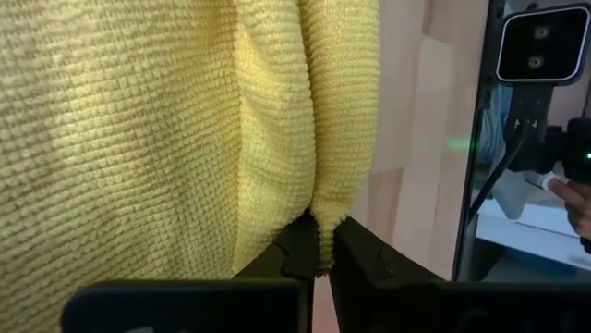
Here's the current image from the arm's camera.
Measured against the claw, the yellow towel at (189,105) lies left.
